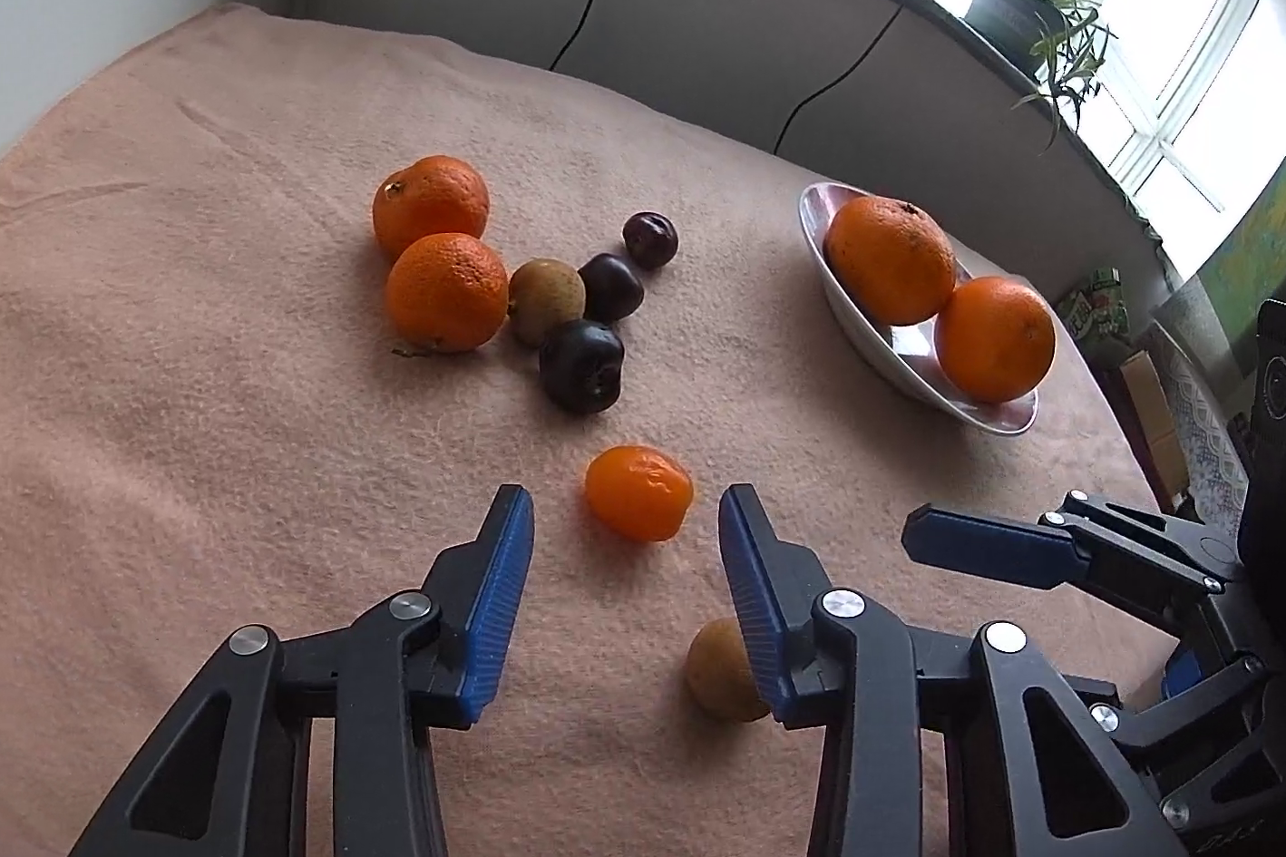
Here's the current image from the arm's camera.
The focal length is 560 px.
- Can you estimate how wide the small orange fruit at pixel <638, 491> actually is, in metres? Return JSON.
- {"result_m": 0.029}
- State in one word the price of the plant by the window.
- Unknown
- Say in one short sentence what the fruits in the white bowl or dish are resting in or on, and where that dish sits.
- The fruits are in a dish that sits on the pinkish cloth.
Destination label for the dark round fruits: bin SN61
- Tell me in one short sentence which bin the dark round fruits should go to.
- The dark round fruits should go to bin SN61.
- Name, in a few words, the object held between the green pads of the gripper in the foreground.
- Nothing is held; the pads are blue.
